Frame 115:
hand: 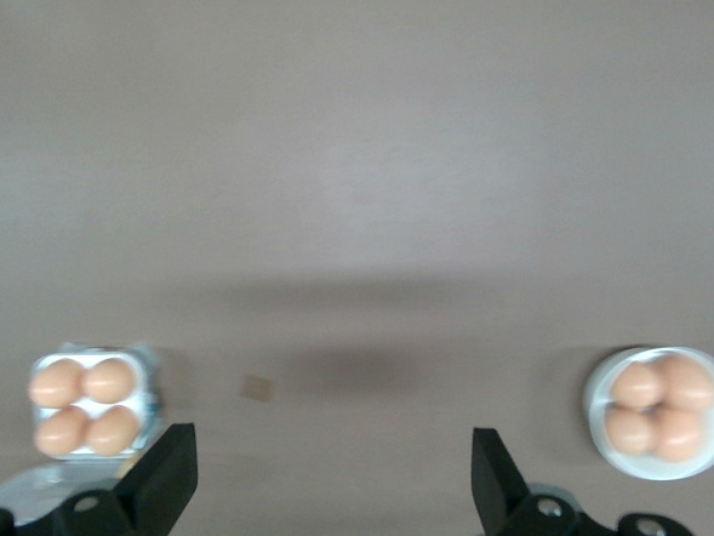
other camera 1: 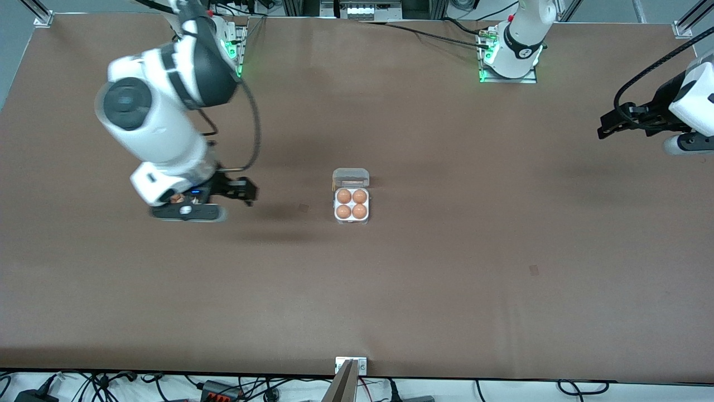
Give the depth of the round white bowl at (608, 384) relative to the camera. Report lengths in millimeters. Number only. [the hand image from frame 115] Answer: 406
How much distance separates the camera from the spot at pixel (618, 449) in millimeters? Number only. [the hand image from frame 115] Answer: 401
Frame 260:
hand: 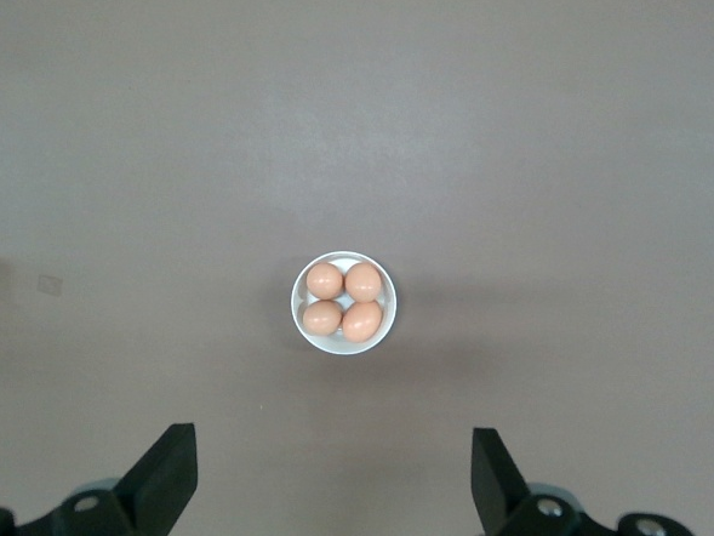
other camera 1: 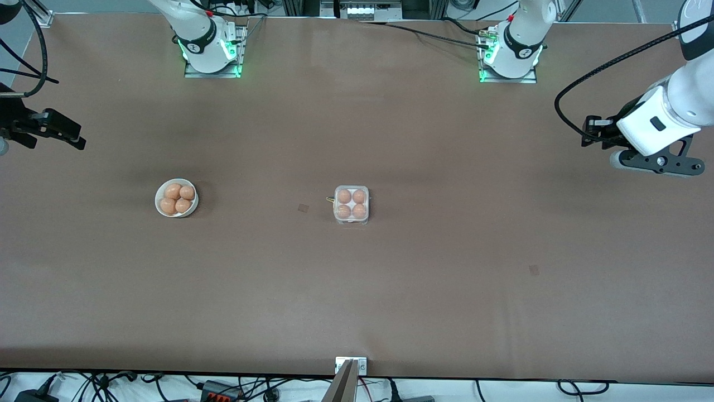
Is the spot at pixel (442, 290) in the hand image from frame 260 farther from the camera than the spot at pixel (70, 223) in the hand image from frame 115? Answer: Yep.
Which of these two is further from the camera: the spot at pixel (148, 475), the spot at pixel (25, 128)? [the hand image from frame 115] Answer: spot at pixel (25, 128)
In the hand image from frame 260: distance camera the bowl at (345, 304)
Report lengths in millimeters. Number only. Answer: 555
